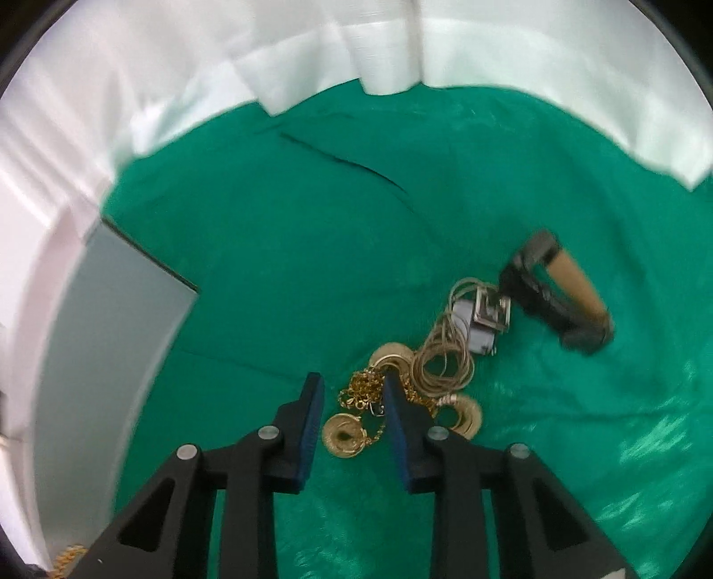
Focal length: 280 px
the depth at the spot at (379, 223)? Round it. 16 centimeters.
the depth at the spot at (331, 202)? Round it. 17 centimeters.
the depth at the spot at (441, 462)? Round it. 7 centimeters.
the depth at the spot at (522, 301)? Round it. 11 centimeters.
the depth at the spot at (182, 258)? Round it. 19 centimeters.
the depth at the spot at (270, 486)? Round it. 6 centimeters.
